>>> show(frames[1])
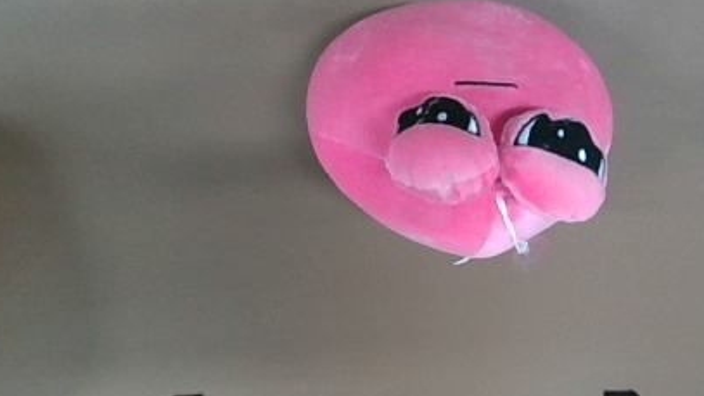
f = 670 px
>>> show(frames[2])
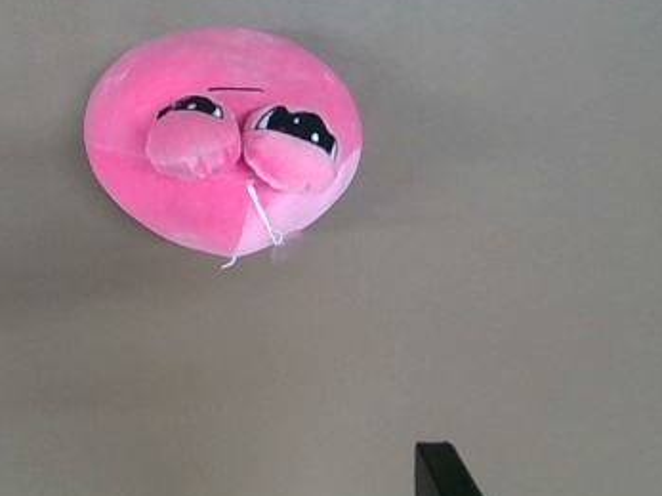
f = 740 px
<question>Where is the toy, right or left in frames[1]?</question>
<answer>right</answer>
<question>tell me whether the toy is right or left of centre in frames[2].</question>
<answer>left</answer>
